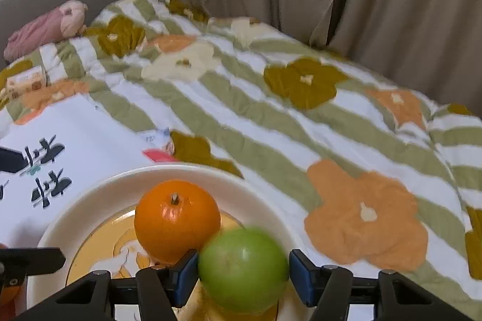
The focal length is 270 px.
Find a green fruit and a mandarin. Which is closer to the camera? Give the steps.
Green fruit: pixel (242, 268), depth ≈ 12.7 cm
Mandarin: pixel (177, 217), depth ≈ 16.7 cm
Depths: 12.7 < 16.7
Answer: green fruit
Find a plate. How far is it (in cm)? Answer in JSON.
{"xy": [95, 235], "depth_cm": 19.8}
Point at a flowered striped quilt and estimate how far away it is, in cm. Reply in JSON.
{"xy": [382, 177], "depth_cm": 51.6}
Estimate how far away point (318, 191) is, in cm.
48.2
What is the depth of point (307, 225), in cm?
44.5
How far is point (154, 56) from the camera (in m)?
0.840
